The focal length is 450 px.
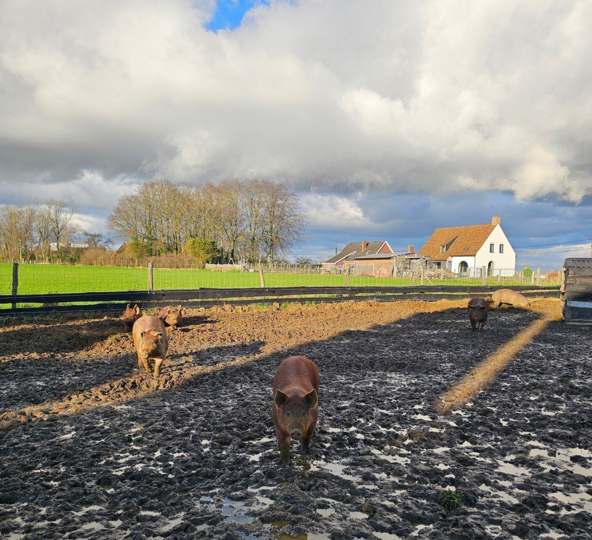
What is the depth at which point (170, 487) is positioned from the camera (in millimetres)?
3959

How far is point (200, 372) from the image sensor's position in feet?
26.1

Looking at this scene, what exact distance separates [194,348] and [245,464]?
5911 millimetres

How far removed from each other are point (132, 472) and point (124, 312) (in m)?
10.7

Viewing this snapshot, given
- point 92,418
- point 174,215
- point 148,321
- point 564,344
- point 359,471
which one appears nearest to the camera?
point 359,471

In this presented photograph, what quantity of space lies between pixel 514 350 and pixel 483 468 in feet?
22.8

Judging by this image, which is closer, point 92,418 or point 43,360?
point 92,418

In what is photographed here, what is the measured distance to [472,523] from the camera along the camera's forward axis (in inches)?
135

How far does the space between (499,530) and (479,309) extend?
10.0 metres

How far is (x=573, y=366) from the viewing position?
8852 millimetres

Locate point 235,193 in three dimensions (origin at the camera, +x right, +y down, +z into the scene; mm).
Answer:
(-7720, -9851, 57719)

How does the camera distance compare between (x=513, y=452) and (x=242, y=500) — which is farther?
(x=513, y=452)

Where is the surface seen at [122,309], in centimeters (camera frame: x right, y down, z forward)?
(-572, 129, 1479)

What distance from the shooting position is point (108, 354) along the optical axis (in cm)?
948

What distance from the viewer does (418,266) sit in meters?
47.2

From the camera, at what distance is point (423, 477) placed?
414 centimetres

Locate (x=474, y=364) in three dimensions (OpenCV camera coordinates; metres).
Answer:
(3.56, 1.89, 8.91)

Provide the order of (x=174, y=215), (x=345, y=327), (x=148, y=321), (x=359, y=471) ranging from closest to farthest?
(x=359, y=471), (x=148, y=321), (x=345, y=327), (x=174, y=215)

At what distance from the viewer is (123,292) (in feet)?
49.3

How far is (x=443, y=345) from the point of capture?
11.0m

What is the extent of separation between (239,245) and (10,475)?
56.4 metres

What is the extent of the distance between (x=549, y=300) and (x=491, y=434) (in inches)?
828

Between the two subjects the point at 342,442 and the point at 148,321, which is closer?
the point at 342,442
